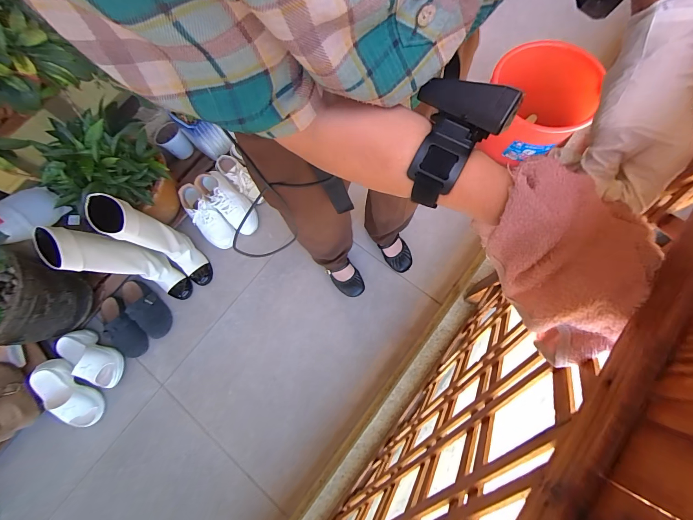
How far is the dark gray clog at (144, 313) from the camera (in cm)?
111.8
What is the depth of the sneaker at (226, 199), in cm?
116.1
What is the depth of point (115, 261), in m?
0.903
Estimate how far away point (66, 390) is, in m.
0.959
